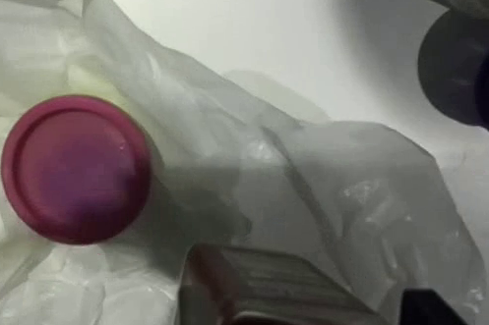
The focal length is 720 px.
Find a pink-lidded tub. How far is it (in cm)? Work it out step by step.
Location: (77, 169)
Edges: (1, 170), (152, 170)
Size in the image = 152 − 1 = 151 px
Physical size ≈ 5.0 cm
Distance = focal length × physical size / size in the image = 720 × 5.0 / 151 = 23.8 cm
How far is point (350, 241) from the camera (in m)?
0.26
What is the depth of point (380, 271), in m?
0.26
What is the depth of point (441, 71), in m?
0.28
